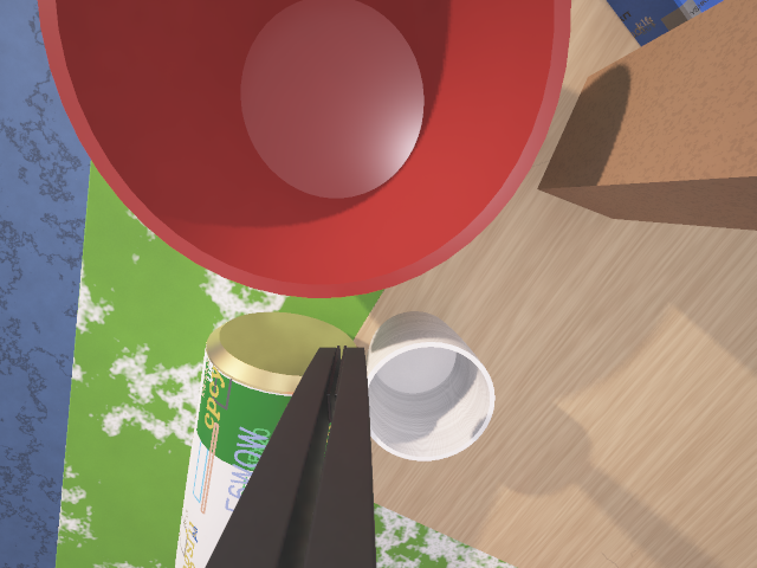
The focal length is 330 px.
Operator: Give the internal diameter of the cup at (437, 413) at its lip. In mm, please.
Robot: ~52 mm
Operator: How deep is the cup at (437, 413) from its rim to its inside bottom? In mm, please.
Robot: ~44 mm
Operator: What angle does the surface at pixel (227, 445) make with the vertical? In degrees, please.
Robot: ~72 degrees
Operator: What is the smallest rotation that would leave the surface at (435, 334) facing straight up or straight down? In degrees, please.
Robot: ~88 degrees
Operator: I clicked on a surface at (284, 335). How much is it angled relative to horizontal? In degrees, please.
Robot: ~90 degrees
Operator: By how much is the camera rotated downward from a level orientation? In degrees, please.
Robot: ~75 degrees
